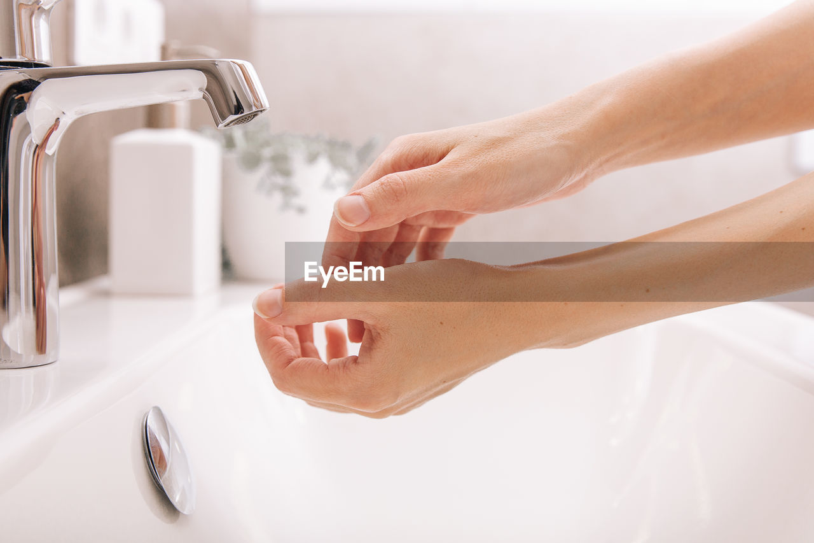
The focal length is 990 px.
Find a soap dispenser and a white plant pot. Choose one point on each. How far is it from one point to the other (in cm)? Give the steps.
Soap dispenser: pixel (165, 205), depth ≈ 68.1 cm
White plant pot: pixel (270, 218), depth ≈ 78.5 cm
Gap in the image plane ≈ 5.9 cm
Depth gap = 78.5 − 68.1 = 10.4 cm
Distance = √(gap in the image plane² + depth gap²) = √(5.9² + 10.4²) = 12.0 cm
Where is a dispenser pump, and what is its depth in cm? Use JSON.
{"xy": [176, 107], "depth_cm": 70.6}
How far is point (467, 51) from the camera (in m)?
0.939
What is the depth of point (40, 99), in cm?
47.3
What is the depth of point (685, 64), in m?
0.522
